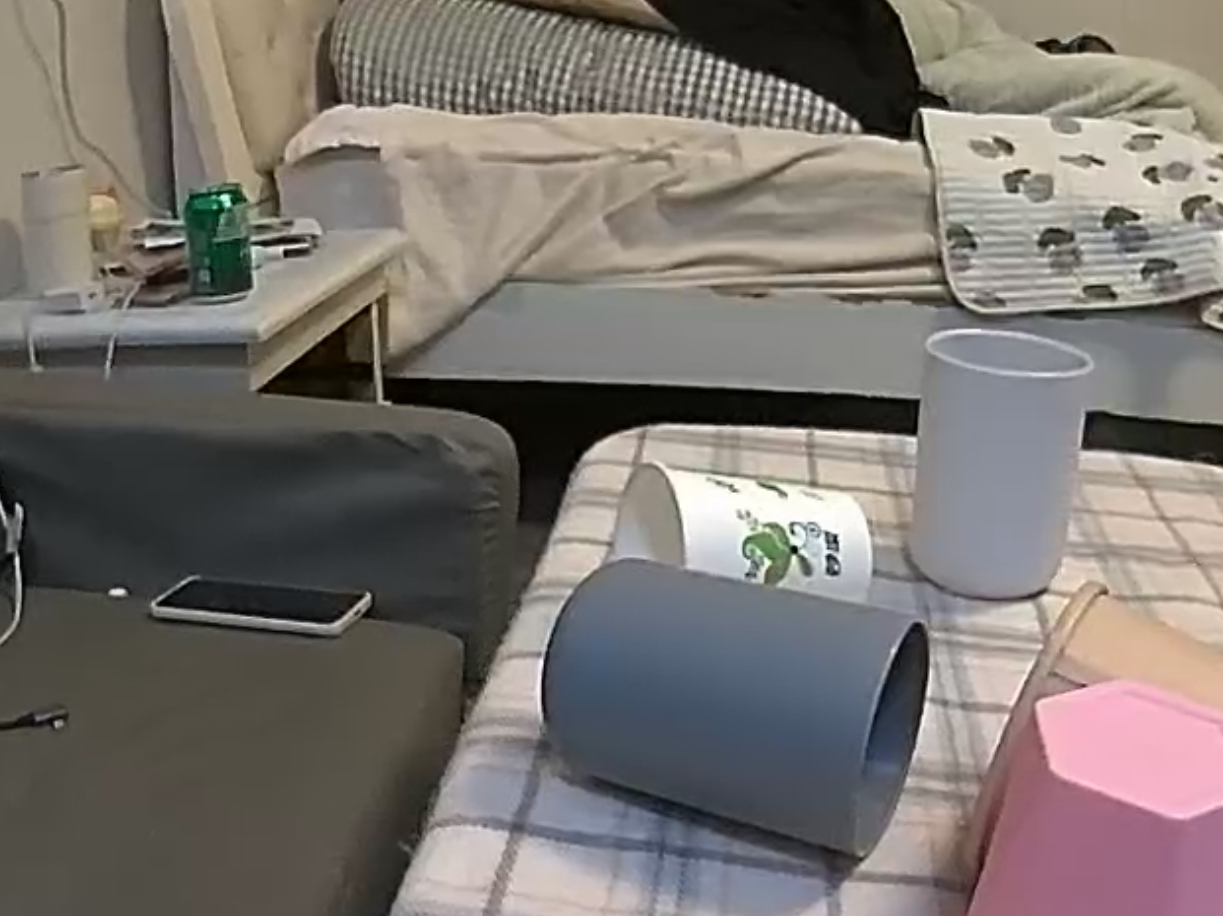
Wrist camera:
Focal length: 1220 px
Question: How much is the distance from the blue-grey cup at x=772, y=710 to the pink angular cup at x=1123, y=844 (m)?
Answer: 0.122 m.

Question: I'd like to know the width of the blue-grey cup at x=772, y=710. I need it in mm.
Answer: 66 mm.

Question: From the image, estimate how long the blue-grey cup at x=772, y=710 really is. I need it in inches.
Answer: 4.7 in.

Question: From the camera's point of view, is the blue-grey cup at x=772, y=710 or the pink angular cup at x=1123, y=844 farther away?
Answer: The blue-grey cup.

